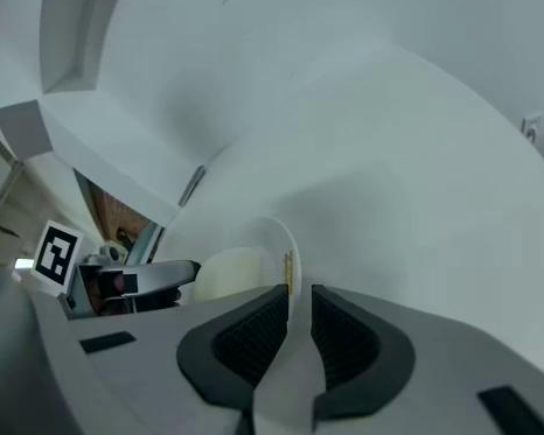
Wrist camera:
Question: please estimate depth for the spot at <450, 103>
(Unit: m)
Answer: It's roughly 0.100 m from the lens.

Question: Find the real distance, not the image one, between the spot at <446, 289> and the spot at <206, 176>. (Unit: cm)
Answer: That's roughly 59.7 cm.

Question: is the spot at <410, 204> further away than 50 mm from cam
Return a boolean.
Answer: True

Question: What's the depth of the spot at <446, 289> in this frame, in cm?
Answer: It's about 7.3 cm away.

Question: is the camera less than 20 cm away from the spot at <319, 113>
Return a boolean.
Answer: False

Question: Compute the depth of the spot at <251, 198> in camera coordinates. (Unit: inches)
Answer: Around 11.0 in.

